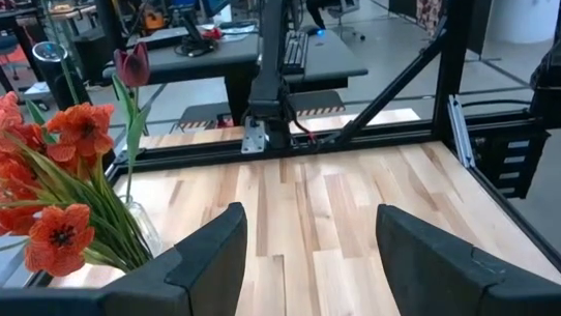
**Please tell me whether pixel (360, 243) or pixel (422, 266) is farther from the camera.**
Pixel (360, 243)

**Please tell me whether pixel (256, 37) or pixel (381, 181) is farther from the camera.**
Pixel (256, 37)

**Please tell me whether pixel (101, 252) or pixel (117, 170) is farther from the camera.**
Pixel (117, 170)

